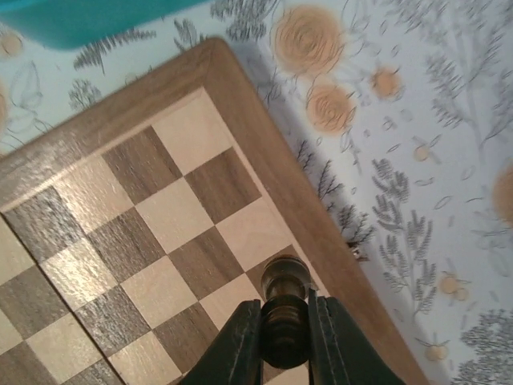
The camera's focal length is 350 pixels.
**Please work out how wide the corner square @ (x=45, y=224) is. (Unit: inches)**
1.1 inches.

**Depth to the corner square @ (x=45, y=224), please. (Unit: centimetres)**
17.7 centimetres.

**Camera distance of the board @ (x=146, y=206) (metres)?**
0.180 metres.

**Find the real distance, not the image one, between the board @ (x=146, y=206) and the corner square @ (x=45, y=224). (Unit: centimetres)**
5.2 centimetres.

